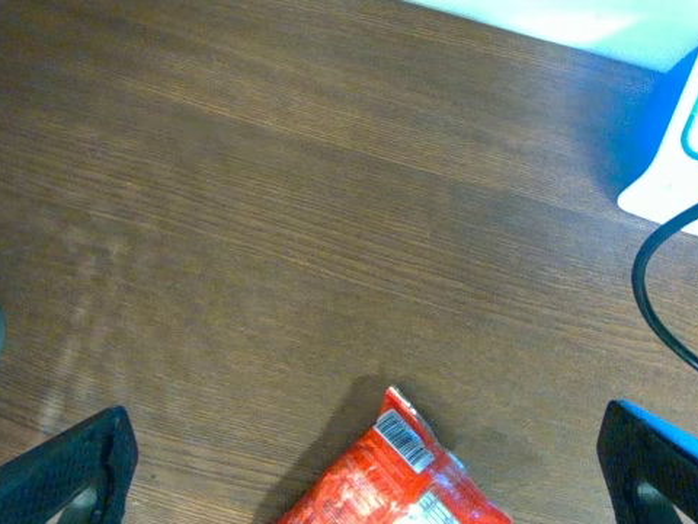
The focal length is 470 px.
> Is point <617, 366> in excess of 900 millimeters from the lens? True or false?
false
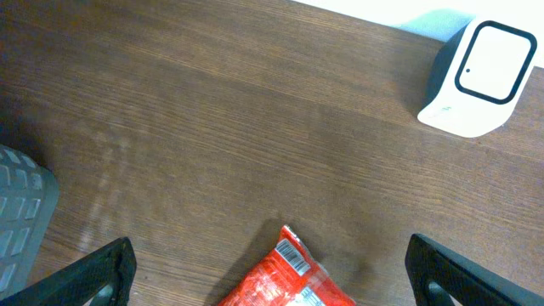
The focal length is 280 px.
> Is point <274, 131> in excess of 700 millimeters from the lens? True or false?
false
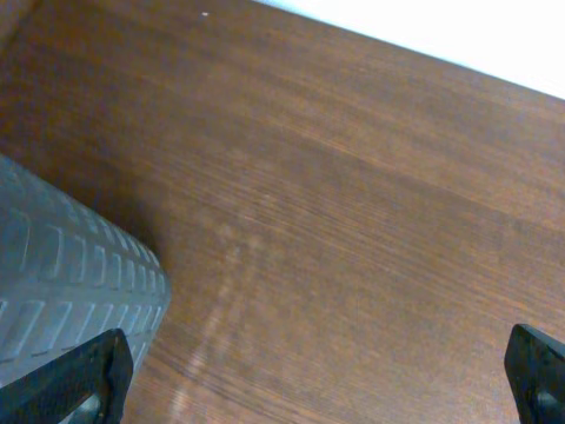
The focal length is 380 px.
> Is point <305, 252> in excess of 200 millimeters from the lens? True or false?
true
